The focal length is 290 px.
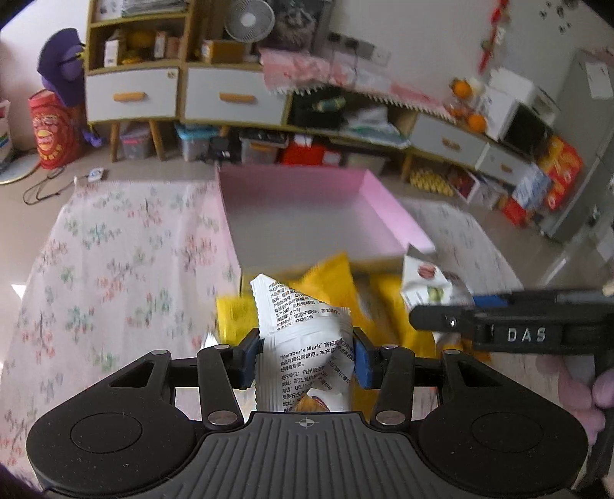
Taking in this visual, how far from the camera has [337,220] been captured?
0.413 metres

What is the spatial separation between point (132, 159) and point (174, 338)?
1.046 meters

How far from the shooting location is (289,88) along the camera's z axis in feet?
2.831

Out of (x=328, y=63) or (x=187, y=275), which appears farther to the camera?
(x=328, y=63)

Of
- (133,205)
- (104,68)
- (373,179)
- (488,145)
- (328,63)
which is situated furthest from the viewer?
(488,145)

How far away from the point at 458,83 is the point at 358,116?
64.3cm

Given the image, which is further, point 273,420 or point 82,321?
point 82,321

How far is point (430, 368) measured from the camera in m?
0.090

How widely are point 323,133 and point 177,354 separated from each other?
1.000 m

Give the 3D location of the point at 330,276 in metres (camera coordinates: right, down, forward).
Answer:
(0.021, 0.011, 0.262)

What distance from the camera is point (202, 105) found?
83.9 centimetres

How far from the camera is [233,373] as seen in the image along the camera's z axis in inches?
3.79

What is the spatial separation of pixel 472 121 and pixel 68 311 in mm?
1634

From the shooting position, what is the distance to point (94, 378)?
185 millimetres

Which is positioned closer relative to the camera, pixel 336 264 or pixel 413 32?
pixel 336 264

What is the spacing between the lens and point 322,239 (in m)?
0.376

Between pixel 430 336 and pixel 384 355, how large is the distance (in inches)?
6.80

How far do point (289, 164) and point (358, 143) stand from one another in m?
0.297

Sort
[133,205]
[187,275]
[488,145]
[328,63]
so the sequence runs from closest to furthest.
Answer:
[187,275] → [133,205] → [328,63] → [488,145]

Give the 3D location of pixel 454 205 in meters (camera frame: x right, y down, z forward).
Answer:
(0.764, -0.314, 1.343)

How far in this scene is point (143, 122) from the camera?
894 millimetres

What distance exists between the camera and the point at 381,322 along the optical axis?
29.9 centimetres

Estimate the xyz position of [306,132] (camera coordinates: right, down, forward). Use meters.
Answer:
(-0.009, -0.508, 1.015)
